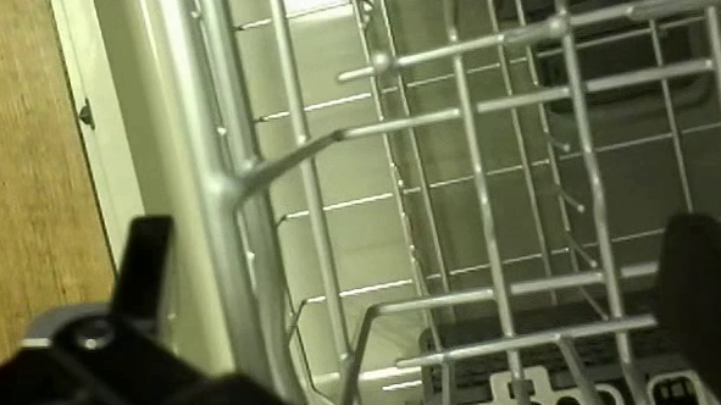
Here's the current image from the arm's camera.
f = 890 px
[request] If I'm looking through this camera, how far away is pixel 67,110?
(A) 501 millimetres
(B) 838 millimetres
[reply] B
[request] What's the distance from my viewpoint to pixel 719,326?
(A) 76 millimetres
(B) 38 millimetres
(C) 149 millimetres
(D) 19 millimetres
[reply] C
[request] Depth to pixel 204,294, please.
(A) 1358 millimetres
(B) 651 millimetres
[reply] B
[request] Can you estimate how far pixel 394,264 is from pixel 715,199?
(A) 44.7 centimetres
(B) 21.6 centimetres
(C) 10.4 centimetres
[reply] B
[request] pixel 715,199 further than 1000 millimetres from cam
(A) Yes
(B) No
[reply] B
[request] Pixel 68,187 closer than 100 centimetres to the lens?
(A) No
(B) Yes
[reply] B
